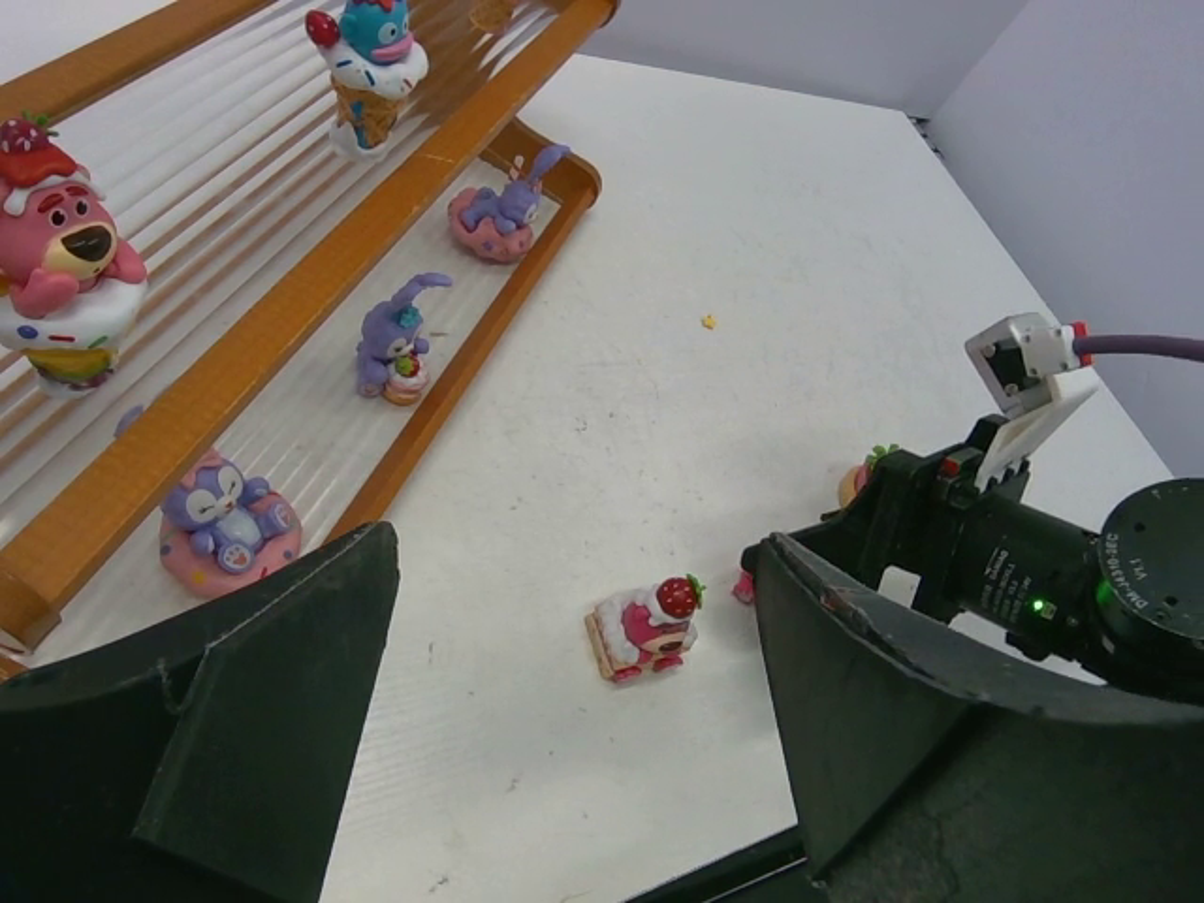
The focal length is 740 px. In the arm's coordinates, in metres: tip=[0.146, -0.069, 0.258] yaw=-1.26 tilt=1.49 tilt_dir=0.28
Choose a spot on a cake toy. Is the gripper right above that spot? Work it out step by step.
Cake toy: at (72, 277)
Going straight down, the gripper lands at: (393, 776)
Offset right in the picture ~ -0.122 m
Offset up in the picture ~ 0.070 m
Picture right, in the arm's axes = (cos(yaw), sin(yaw)) = (cos(-1.26), sin(-1.26)) = (0.306, -0.952)
Picture up, in the arm's axes = (-sin(yaw), cos(yaw)) = (0.952, 0.306)
Move = offset right * picture right + offset up * picture up = -0.122 * (0.306, -0.952) + 0.070 * (0.952, 0.306) = (0.029, 0.138) m
New position = tip + move = (0.146, -0.069) + (0.029, 0.138) = (0.175, 0.069) m
Length of the move = sqrt(0.029**2 + 0.138**2) = 0.141 m
Lined up (within 0.02 m)? 0.141 >= 0.02, so no
